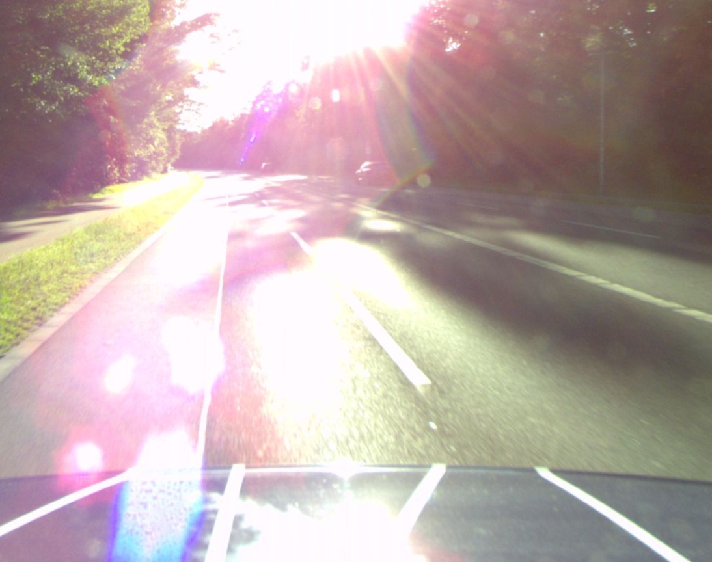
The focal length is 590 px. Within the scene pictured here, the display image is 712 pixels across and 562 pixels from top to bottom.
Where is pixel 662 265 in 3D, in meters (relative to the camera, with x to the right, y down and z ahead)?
(4.17, -0.33, 9.50)

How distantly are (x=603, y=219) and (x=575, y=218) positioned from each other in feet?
2.10

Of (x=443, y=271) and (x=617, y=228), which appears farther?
(x=617, y=228)

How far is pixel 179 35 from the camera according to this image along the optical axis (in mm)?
43082

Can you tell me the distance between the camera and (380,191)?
29.8m

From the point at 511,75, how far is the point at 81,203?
23.8 m

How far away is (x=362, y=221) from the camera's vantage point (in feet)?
53.7

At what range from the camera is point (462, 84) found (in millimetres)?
33790

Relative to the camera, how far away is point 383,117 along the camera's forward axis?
190ft

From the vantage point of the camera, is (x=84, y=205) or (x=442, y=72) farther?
(x=442, y=72)

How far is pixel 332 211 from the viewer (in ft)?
63.0

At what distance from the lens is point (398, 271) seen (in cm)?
912

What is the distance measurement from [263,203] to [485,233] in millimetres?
12996

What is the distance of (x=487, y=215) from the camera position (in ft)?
55.3

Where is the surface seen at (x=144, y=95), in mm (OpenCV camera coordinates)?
(-11760, -10144, 30271)

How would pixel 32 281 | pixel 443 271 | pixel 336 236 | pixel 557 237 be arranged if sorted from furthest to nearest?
pixel 336 236 → pixel 557 237 → pixel 443 271 → pixel 32 281

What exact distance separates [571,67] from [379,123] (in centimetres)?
2663

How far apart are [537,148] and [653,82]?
5.94 meters

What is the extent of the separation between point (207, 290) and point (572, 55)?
32.5m

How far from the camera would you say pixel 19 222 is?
16.5 m

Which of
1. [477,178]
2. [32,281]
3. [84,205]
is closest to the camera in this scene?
[32,281]

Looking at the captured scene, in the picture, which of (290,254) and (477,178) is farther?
(477,178)

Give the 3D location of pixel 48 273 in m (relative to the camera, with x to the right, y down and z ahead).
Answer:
(-4.67, -0.05, 8.41)
